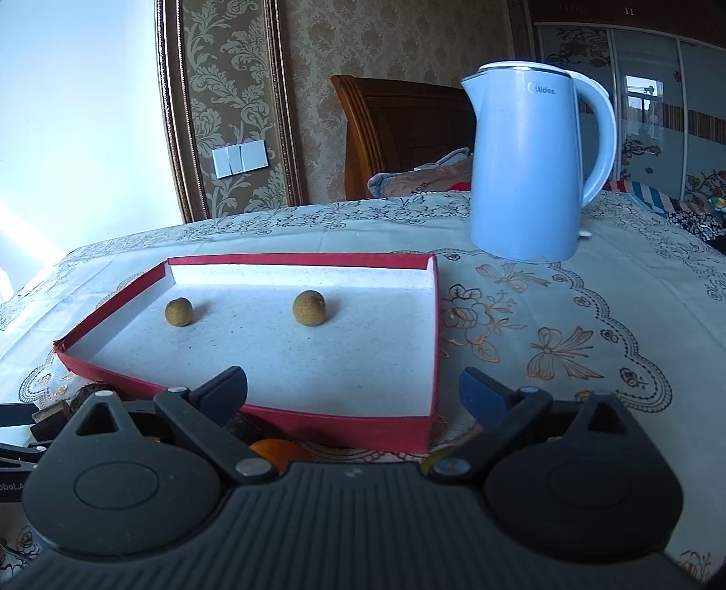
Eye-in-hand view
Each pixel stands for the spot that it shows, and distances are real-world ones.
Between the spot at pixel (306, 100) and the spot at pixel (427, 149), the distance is 59.0 cm.
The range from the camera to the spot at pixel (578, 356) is 20.4 cm.
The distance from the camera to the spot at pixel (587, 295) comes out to 27.0 cm.
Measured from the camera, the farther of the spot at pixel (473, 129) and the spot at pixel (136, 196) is the spot at pixel (473, 129).
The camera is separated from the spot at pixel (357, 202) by 61.6 cm.
